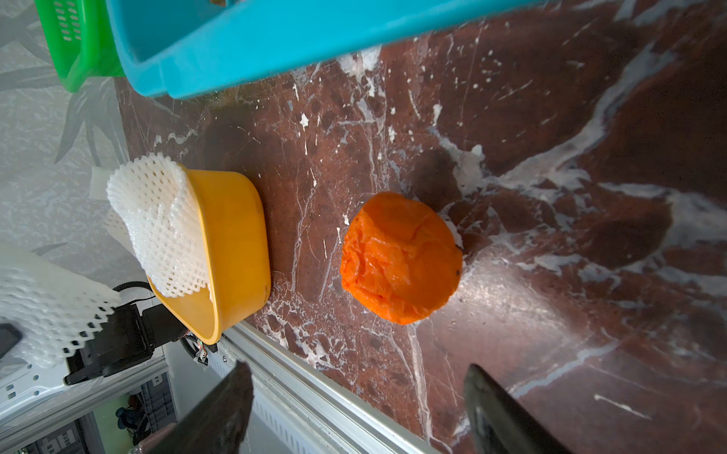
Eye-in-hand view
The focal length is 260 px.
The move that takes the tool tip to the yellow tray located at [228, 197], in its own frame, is 0.114 m to the left, 0.009 m up and 0.151 m forward.
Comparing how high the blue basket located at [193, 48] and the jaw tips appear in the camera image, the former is higher.
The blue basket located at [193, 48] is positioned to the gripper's left.
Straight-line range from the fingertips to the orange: 0.047 m.
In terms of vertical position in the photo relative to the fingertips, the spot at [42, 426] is further down.
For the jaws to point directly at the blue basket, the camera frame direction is up.
